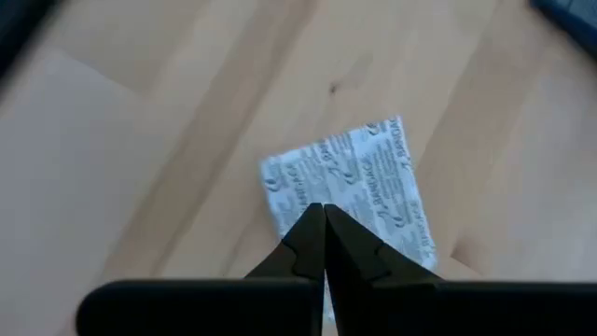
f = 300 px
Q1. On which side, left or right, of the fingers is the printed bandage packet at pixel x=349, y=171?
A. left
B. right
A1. B

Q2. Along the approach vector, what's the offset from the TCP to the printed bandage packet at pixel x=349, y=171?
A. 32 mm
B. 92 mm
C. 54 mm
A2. C

